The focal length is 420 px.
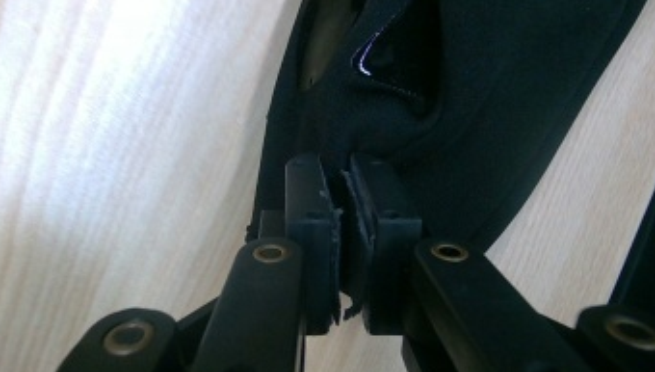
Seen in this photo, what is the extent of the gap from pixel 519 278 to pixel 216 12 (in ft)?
0.48

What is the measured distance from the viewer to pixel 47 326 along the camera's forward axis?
5.46 inches

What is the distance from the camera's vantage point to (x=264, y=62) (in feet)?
0.49

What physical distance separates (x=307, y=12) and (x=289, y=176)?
0.07m

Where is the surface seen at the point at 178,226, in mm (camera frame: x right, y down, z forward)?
(-53, 14, 145)

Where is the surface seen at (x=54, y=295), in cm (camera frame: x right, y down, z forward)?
(-9.5, 3.8, 13.9)

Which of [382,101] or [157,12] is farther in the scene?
[157,12]

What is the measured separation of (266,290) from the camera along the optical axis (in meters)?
0.06

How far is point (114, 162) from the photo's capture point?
0.14 meters

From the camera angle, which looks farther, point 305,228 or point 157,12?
point 157,12

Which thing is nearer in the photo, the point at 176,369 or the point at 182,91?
the point at 176,369

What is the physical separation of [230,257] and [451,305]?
0.330ft

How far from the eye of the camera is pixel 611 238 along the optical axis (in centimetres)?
16.0

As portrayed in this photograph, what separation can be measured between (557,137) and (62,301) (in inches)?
7.30

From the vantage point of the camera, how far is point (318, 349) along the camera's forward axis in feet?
0.48

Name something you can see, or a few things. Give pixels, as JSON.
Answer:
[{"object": "fabric", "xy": [474, 72]}]

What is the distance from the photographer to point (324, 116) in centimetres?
10.8

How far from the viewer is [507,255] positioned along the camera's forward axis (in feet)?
0.51
